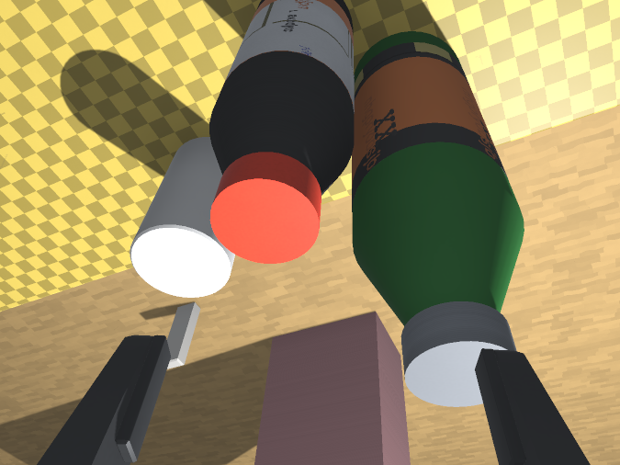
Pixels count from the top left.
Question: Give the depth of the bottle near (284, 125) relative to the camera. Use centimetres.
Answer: Roughly 14.7 centimetres.

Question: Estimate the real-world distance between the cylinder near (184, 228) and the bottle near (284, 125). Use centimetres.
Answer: roughly 10.3 centimetres

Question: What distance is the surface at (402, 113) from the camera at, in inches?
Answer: The depth is 7.4 inches.

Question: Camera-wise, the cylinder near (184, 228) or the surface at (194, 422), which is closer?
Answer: It's the cylinder near (184, 228).

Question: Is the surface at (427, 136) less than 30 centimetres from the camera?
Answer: Yes

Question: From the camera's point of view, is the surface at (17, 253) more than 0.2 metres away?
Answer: Yes

